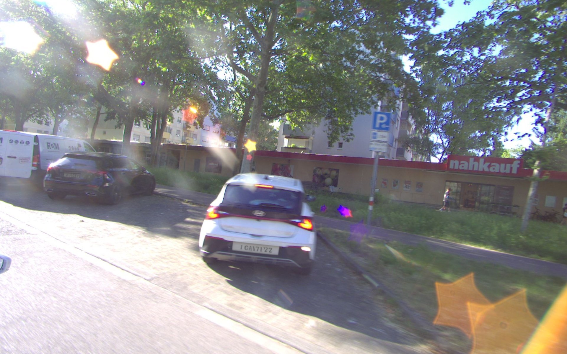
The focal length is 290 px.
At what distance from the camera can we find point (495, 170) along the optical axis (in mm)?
22822

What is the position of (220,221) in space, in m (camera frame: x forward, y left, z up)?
(4.22, 0.93, -0.50)

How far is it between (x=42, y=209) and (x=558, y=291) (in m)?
10.7

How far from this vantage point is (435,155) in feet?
112

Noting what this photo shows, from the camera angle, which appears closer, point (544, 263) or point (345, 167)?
point (544, 263)

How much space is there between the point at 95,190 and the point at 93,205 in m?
0.76

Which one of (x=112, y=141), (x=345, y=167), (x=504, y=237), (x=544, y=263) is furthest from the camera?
(x=112, y=141)

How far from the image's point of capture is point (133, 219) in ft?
23.4

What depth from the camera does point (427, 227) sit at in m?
9.33

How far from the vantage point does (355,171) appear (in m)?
30.5

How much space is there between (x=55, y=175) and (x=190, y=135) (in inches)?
2483

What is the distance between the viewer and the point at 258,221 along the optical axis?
13.7ft

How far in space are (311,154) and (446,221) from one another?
25.7 m

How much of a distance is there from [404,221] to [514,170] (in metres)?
18.8

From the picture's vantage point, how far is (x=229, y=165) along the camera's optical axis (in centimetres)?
3889

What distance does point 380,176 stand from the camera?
29268mm

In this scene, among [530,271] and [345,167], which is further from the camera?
[345,167]

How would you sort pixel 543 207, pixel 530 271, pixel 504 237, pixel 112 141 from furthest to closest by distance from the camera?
pixel 112 141 > pixel 543 207 > pixel 504 237 > pixel 530 271

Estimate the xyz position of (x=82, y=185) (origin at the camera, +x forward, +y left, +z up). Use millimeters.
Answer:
(7880, 5464, -31)

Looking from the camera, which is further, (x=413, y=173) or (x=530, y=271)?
(x=413, y=173)

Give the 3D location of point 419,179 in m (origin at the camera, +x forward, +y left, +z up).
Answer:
(27.48, -12.70, 0.48)

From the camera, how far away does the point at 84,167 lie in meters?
7.98

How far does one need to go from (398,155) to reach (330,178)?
18500mm
